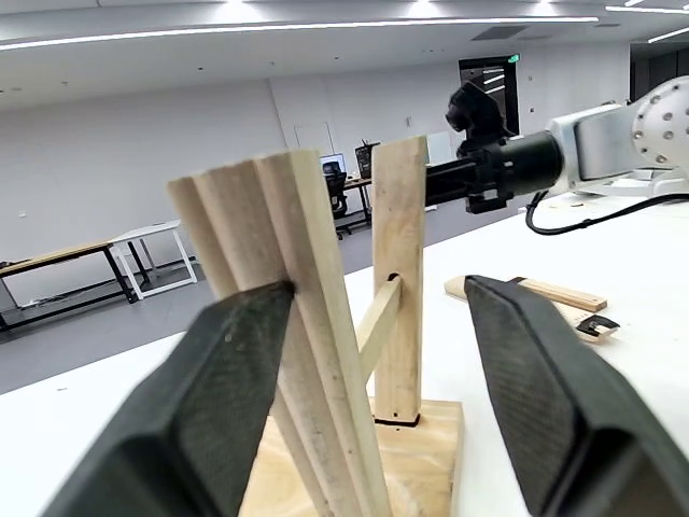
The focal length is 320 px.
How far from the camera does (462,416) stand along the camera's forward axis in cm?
26.5

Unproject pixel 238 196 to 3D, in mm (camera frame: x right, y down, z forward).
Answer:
(-35, -22, 92)

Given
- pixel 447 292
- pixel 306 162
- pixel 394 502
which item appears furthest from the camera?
pixel 447 292

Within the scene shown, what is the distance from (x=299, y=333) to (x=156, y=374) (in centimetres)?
5.3

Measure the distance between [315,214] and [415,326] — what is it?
0.503 ft

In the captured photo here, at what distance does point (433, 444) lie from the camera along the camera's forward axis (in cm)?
23.7

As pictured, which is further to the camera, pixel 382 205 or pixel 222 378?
pixel 382 205

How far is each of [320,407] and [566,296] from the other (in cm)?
38.1

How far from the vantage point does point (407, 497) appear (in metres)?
0.21

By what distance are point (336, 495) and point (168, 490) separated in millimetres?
115

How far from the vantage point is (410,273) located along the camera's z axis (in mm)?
221

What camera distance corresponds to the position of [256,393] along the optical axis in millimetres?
75

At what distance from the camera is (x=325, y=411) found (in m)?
0.12

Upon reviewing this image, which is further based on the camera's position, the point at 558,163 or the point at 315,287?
the point at 558,163

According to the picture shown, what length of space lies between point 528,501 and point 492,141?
0.836 ft

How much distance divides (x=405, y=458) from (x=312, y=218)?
0.664 ft

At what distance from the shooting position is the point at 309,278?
0.10m

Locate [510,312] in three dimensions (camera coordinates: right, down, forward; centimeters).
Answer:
(3.2, 0.8, 7.0)

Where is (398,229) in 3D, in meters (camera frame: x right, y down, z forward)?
(0.024, -0.031, 0.219)

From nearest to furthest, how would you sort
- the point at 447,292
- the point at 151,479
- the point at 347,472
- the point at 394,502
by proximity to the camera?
the point at 151,479, the point at 347,472, the point at 394,502, the point at 447,292

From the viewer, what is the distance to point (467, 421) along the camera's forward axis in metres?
0.28

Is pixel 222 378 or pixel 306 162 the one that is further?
pixel 306 162

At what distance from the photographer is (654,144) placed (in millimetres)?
236
